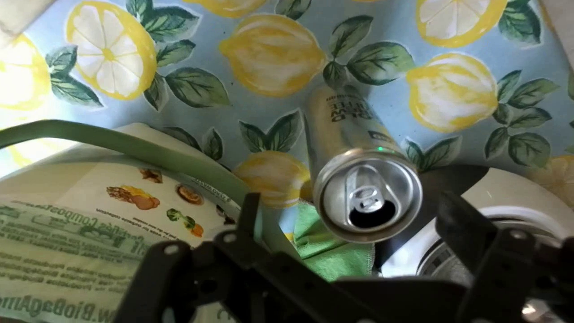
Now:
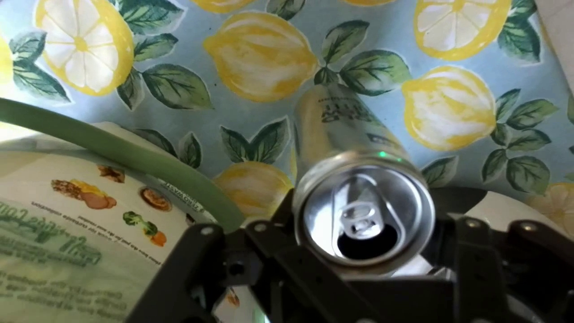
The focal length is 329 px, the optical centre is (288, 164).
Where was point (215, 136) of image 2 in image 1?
[234, 129]
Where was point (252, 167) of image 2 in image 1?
[270, 155]
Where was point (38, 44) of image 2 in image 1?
[71, 57]
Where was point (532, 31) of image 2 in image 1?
[532, 14]
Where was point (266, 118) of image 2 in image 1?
[280, 111]
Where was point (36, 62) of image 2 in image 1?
[70, 73]
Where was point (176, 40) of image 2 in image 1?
[193, 45]
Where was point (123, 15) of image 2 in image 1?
[144, 26]
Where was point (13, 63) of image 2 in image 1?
[50, 75]
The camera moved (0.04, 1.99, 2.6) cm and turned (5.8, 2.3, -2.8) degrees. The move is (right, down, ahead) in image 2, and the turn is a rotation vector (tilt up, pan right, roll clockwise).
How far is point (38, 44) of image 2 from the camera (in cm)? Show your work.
Match in image 1: (71, 57)
Lens distortion: small
Without the rotation = (71, 57) rotated by (-5.8, -2.3, 2.8) degrees = (63, 80)
Shift in y = 80 − 44 = 36 px
Pixels from centre = 80 − 164 = -84 px
Depth = (focal length × move down − pixels from centre × move ahead) / shift = (329 × 1.99 − (-84) × 2.6) / 36 = (654.71 − (-218.4)) / 36 = 873.11 / 36 = 24.3 cm
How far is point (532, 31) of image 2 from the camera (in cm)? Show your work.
Match in image 1: (532, 14)
Lens distortion: small
Without the rotation = (532, 14) rotated by (-5.8, -2.3, 2.8) degrees = (509, 67)
Shift in y = 67 − 31 = 36 px
Pixels from centre = 67 − 164 = -97 px
Depth = (focal length × move down − pixels from centre × move ahead) / shift = (329 × 1.99 − (-97) × 2.6) / 36 = (654.71 − (-252.2)) / 36 = 906.91 / 36 = 25.2 cm
